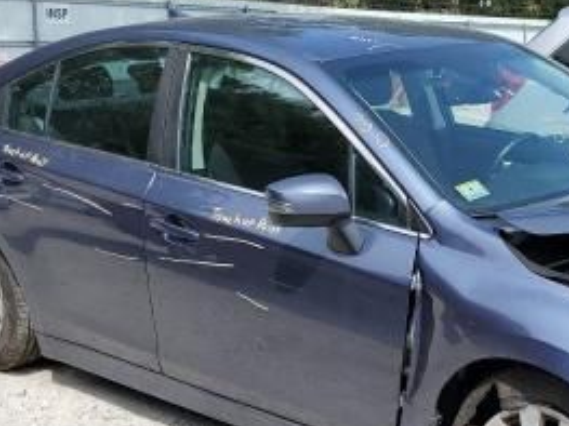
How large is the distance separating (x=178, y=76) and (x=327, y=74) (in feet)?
2.36

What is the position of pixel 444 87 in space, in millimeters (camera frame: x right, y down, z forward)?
(590, -464, 4086)

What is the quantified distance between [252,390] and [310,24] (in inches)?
60.5

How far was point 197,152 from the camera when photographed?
4.27 m

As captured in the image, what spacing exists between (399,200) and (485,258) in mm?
391

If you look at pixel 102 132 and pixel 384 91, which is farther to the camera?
pixel 102 132

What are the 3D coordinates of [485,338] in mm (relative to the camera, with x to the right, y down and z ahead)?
(599, 374, 3255)

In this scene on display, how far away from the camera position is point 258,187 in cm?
402

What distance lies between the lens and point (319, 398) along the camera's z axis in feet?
12.4

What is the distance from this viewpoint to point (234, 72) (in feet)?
13.9

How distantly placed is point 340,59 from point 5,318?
209 cm

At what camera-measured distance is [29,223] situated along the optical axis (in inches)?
191

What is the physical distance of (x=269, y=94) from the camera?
161 inches

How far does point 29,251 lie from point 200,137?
1069 millimetres

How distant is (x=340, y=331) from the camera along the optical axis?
12.0 ft

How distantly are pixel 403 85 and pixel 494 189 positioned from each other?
1.87 ft

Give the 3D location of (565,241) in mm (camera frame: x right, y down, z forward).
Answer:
(870, 84, 3366)

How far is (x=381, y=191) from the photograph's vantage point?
365cm

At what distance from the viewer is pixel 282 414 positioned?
3.93 metres

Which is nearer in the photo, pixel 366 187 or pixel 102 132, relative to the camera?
pixel 366 187
